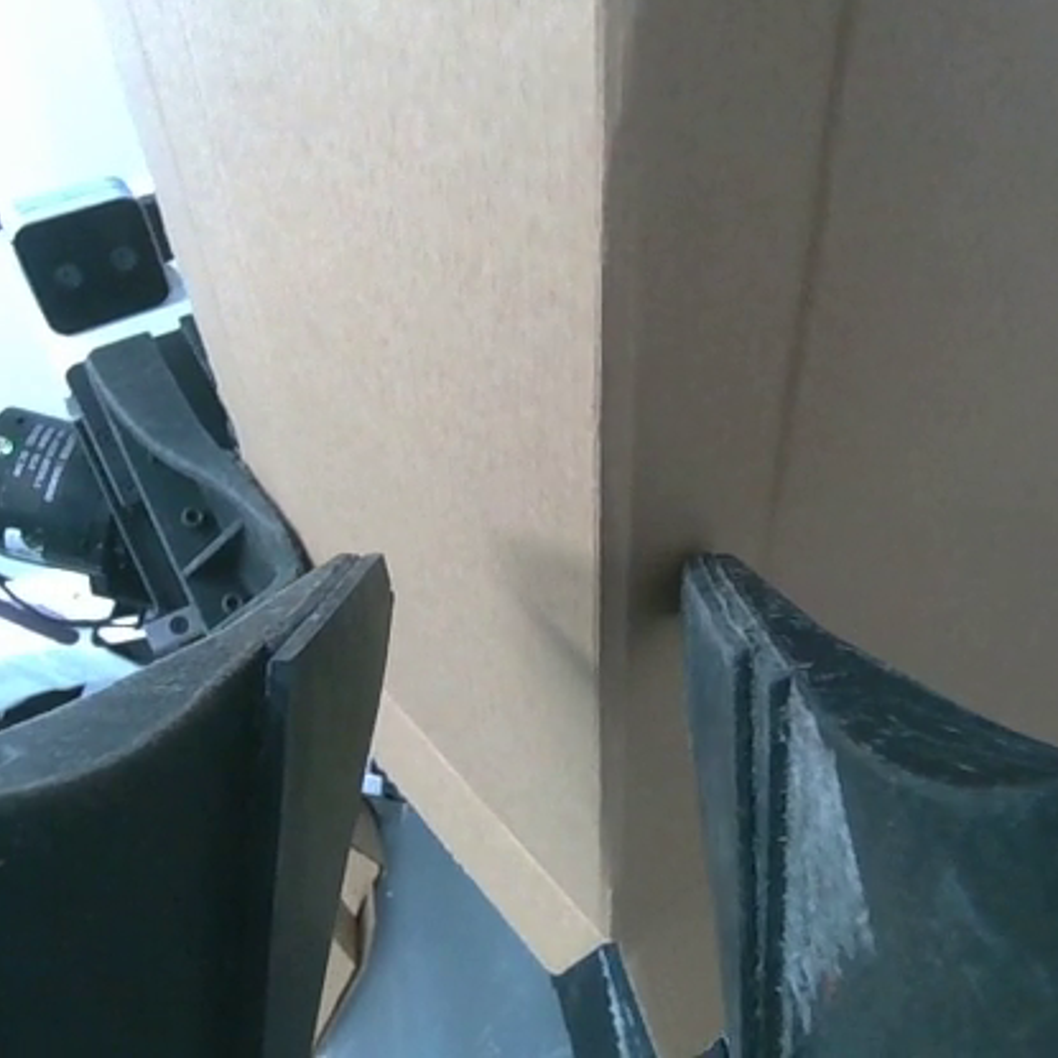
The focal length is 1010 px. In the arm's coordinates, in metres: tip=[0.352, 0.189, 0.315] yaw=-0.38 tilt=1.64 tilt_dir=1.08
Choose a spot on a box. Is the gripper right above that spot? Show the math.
Box: pixel (990, 217)
Going straight down, the gripper lands at: (528, 568)
Error right in the picture ≈ 0.073 m
Error up in the picture ≈ 0.019 m
Picture right, in the arm's axes = (cos(yaw), sin(yaw)) = (cos(-0.38), sin(-0.38)) = (0.929, -0.371)
Picture up, in the arm's axes = (-sin(yaw), cos(yaw)) = (0.371, 0.929)
Move = error right × picture right + error up × picture up = 0.073 × (0.929, -0.371) + 0.019 × (0.371, 0.929) = (0.075, -0.009) m
Goal = tip + move = (0.352, 0.189) + (0.075, -0.009) = (0.427, 0.180) m
Length of the move = √(0.075² + (-0.009)²) = 0.076 m
Lined up (within 0.02 m)? 0.076 ≥ 0.02, so no
